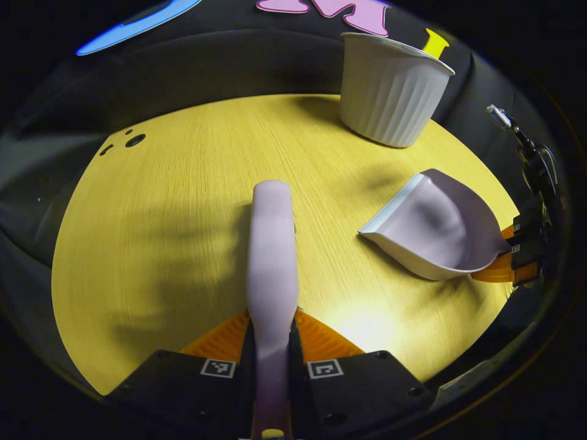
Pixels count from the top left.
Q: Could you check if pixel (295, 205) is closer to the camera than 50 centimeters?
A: yes
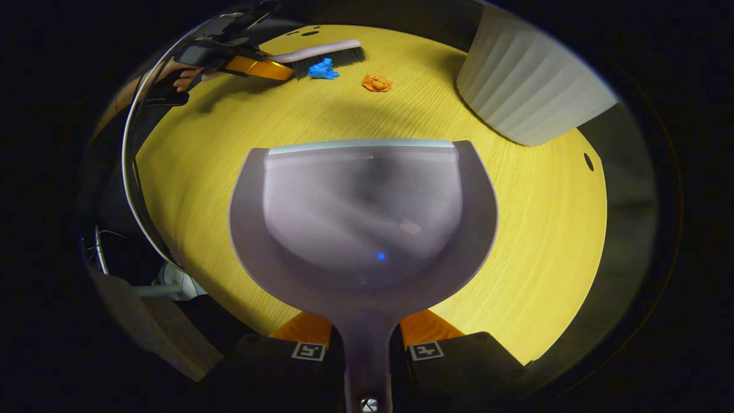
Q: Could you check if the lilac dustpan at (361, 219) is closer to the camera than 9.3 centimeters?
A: no
